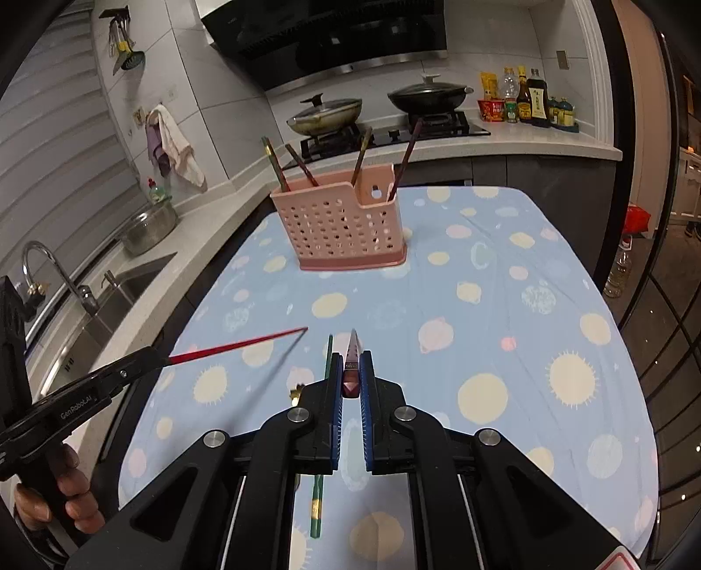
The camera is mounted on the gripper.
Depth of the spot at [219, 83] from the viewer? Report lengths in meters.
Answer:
~0.730 m
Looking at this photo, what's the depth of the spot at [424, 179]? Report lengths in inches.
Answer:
~30.7 in
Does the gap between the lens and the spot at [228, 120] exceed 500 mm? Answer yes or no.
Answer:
yes
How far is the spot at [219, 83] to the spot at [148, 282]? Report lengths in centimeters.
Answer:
~80.2 cm
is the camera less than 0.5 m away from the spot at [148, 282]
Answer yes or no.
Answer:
no
